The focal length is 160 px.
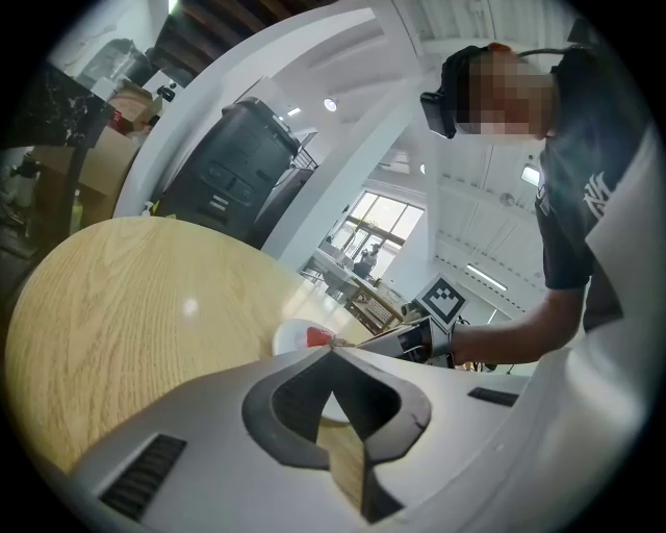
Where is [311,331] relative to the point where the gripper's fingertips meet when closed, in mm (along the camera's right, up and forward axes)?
(-41, -43, 115)

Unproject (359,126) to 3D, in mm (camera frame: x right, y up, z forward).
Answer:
(166, 905, 803)

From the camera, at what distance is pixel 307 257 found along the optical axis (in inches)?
36.96

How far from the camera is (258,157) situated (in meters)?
0.72

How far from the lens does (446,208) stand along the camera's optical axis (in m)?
2.43

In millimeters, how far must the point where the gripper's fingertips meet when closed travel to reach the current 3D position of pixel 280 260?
773

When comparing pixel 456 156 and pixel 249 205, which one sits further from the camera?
pixel 456 156

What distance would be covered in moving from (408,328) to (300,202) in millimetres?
851

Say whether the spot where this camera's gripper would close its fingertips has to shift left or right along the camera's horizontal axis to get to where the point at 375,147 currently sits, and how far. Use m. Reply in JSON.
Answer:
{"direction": "right", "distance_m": 0.244}

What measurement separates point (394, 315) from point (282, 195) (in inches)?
45.62

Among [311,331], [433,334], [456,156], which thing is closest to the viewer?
[433,334]

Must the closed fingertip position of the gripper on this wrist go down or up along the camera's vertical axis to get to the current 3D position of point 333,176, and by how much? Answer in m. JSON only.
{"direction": "up", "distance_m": 0.541}

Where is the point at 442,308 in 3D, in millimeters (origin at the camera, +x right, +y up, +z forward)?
(142, -54, 178)

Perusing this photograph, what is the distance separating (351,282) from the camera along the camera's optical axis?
2.689ft

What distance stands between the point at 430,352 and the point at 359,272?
10.176 ft

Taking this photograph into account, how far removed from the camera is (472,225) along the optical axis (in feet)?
7.52

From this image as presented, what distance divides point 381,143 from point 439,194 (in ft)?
6.94

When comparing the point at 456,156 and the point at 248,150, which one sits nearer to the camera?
the point at 248,150

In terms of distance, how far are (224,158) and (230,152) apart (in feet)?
0.15

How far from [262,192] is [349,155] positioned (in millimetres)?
551

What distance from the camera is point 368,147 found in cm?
77.9

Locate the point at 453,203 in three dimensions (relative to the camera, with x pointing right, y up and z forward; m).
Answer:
(2.038, 1.093, 2.201)

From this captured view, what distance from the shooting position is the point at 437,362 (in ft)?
0.57

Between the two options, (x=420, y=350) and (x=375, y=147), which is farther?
(x=375, y=147)

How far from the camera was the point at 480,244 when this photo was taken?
8.449 feet

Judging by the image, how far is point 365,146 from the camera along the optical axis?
2.499 ft

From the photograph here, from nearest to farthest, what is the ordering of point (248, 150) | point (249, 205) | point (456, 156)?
point (248, 150)
point (249, 205)
point (456, 156)
